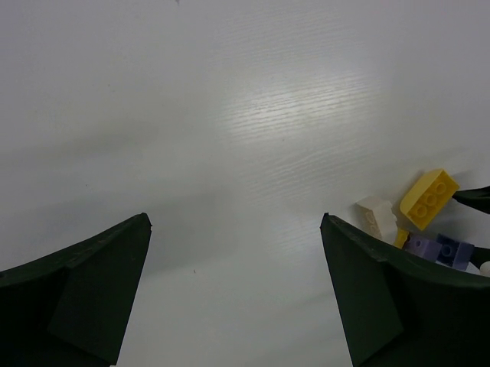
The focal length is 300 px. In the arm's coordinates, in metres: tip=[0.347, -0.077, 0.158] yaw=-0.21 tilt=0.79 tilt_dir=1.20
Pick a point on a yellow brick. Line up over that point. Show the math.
Yellow brick: pixel (431, 193)
Spot straight below the gripper: (215, 188)
Error right in the image ≈ 0.231 m
Error up in the image ≈ -0.009 m
Image right, in the arm's axes = (cos(yaw), sin(yaw)) = (cos(-0.21), sin(-0.21)) = (0.978, -0.208)
Image up, in the arm's axes = (-sin(yaw), cos(yaw)) = (0.208, 0.978)
Move = error right × image right + error up × image up = 0.231 × (0.978, -0.208) + (-0.009) × (0.208, 0.978) = (0.224, -0.057) m
Target = tip + move = (0.347, -0.077) + (0.224, -0.057) = (0.571, -0.134) m
Distance to move = √(0.224² + (-0.057)²) = 0.231 m
Lined up before the move (within 0.02 m)? 0.231 ≥ 0.02, so no
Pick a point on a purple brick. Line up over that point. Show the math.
Purple brick: pixel (417, 245)
Spot straight below the gripper: (215, 188)
Error right in the image ≈ 0.219 m
Error up in the image ≈ -0.067 m
Image right, in the arm's axes = (cos(yaw), sin(yaw)) = (cos(-0.21), sin(-0.21)) = (0.978, -0.208)
Image up, in the arm's axes = (-sin(yaw), cos(yaw)) = (0.208, 0.978)
Move = error right × image right + error up × image up = 0.219 × (0.978, -0.208) + (-0.067) × (0.208, 0.978) = (0.200, -0.111) m
Target = tip + move = (0.347, -0.077) + (0.200, -0.111) = (0.547, -0.188) m
Distance to move = √(0.200² + (-0.111)²) = 0.229 m
Lined up before the move (within 0.02 m)? 0.229 ≥ 0.02, so no
